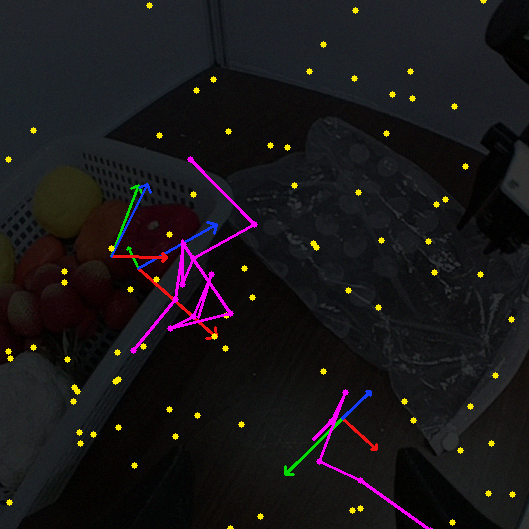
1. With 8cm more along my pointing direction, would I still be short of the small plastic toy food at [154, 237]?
Yes.
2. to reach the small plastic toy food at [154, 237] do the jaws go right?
No.
